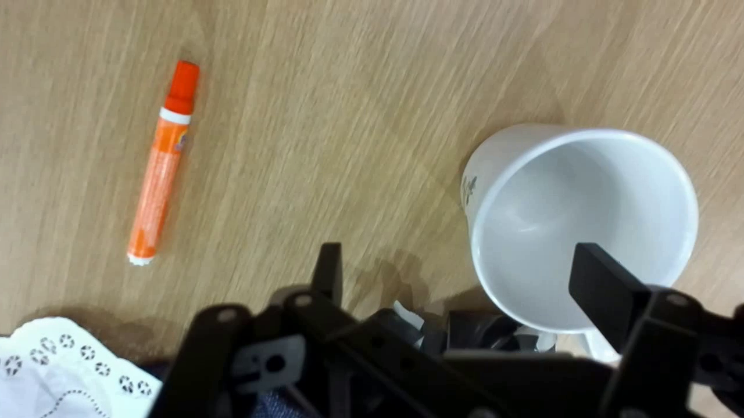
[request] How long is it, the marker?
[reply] approx. 13 cm
